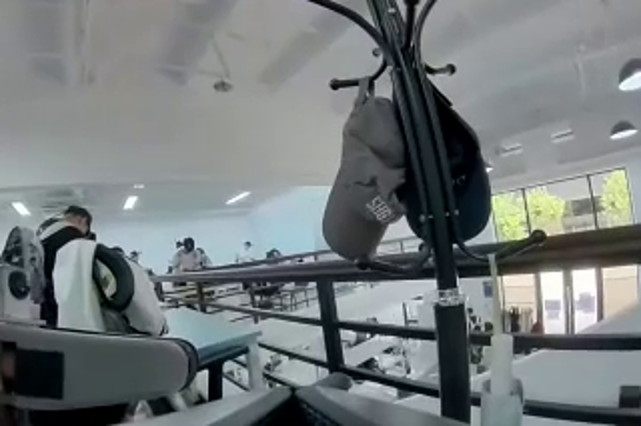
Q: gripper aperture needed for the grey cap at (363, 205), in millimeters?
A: 100 millimeters
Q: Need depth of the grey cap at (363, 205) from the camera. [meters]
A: 0.457 meters
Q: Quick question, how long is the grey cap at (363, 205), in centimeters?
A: 26.7 centimeters
